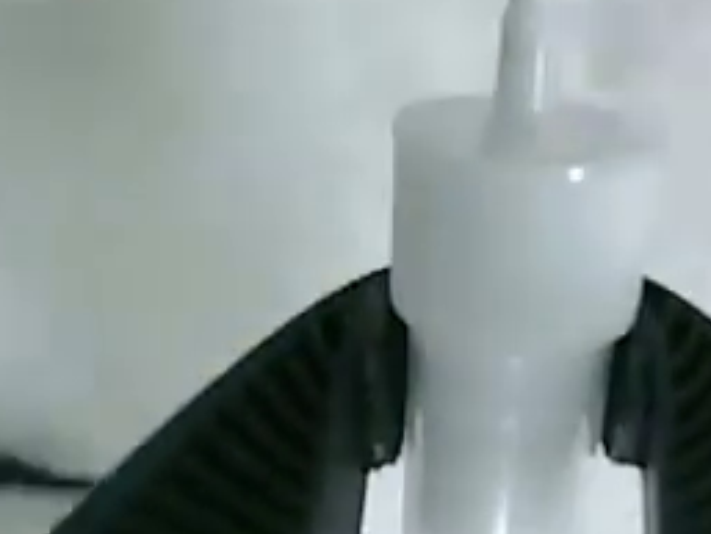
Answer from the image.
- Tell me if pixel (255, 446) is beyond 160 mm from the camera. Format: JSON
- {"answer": false}
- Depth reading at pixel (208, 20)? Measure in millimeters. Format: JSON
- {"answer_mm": 176}
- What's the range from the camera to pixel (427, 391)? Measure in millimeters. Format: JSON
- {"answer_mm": 129}
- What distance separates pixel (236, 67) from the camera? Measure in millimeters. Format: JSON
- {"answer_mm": 178}
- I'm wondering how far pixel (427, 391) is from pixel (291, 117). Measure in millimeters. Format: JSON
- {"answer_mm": 63}
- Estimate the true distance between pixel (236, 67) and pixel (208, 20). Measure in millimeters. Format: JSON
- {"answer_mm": 7}
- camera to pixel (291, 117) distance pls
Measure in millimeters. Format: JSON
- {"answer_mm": 180}
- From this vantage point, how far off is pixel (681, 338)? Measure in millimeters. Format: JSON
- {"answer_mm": 122}
